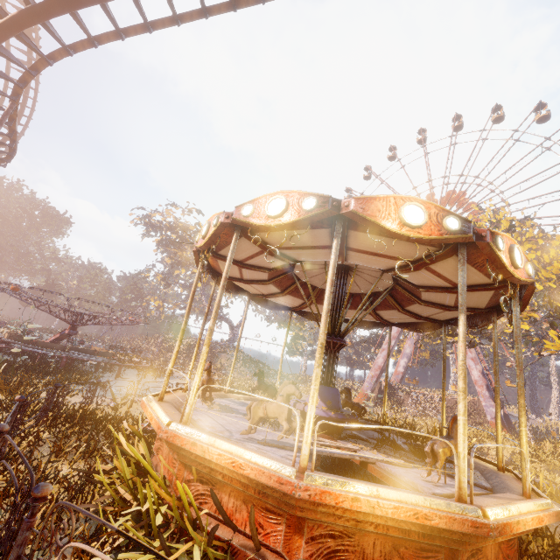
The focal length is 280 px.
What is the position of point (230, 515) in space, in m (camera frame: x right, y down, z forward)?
(-0.63, 2.99, 3.55)

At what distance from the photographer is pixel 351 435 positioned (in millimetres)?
6930

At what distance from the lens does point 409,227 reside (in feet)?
13.0

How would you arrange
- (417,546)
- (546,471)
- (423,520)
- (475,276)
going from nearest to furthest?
(423,520)
(417,546)
(475,276)
(546,471)

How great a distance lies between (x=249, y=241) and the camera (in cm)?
551

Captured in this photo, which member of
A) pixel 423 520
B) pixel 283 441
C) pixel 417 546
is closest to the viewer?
pixel 423 520

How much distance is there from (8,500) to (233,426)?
360 cm

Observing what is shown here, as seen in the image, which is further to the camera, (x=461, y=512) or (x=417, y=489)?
(x=417, y=489)

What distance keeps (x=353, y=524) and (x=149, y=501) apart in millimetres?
2526

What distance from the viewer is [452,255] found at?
4.52 metres

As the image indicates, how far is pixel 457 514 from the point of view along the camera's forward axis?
3.00 metres

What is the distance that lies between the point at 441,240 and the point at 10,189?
99004 millimetres

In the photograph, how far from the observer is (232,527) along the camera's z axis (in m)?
3.13

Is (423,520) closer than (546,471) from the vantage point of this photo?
Yes

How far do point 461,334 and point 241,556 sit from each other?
3.93m

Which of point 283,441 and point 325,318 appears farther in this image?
point 283,441

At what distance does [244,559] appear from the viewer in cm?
331

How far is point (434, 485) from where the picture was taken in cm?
412

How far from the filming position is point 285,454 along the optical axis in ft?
13.8

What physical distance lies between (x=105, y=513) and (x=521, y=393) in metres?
7.07

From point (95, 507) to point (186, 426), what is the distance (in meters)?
2.23

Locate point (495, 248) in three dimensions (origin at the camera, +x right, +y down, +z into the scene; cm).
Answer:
(320, -47, 416)

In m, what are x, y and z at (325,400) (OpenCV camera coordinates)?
(1.07, 2.79, 6.50)
